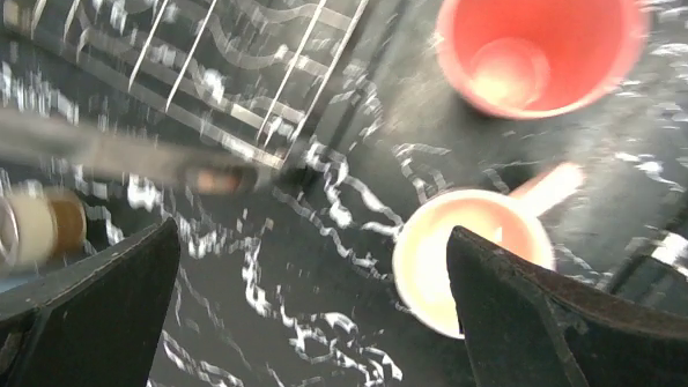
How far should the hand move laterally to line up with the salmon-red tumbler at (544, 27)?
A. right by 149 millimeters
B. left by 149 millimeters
A. right by 149 millimeters

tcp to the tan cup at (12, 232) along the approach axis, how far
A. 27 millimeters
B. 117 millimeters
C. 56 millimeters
B. 117 millimeters

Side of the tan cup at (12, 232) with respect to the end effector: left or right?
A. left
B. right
A. left

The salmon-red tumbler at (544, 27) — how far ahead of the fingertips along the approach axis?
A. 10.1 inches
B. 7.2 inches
B. 7.2 inches

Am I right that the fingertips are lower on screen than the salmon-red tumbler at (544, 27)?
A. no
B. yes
B. yes

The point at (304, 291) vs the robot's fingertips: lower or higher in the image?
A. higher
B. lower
B. lower

